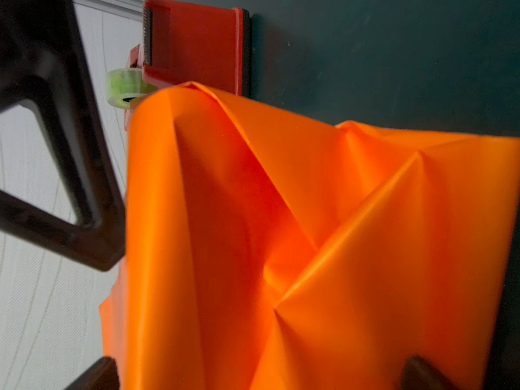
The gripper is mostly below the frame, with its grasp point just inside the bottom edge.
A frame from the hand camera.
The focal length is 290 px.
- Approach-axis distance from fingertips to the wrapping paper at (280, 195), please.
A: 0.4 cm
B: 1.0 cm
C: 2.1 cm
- C
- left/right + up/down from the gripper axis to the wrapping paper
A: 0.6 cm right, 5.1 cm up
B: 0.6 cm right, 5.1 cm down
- A
